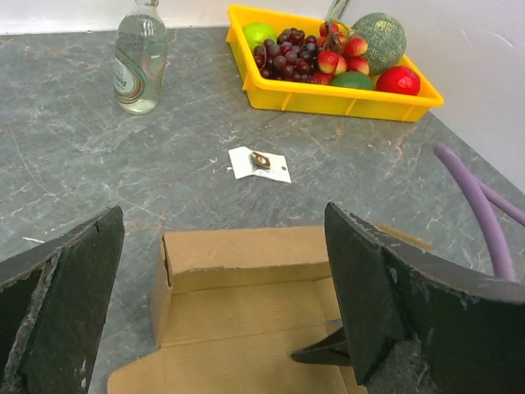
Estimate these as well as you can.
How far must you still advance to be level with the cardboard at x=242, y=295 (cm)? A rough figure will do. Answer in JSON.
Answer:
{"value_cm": 7}
